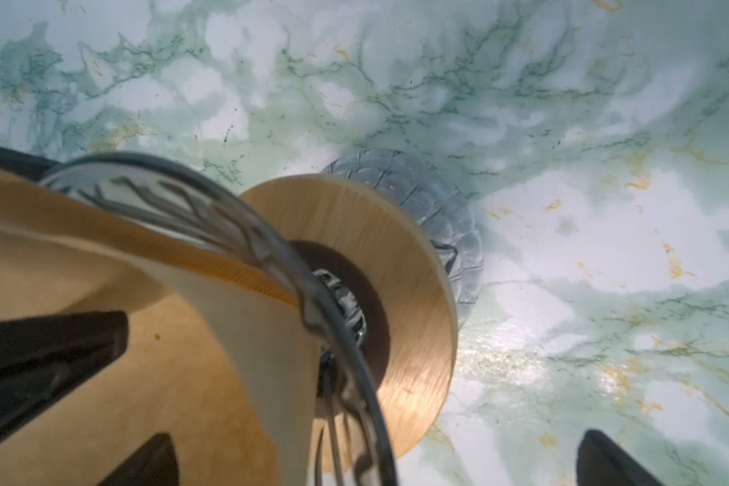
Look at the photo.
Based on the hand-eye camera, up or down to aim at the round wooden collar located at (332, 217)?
It's up.
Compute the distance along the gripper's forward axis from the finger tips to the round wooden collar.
Approx. 2.2 inches.
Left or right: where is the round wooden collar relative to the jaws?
The round wooden collar? left.
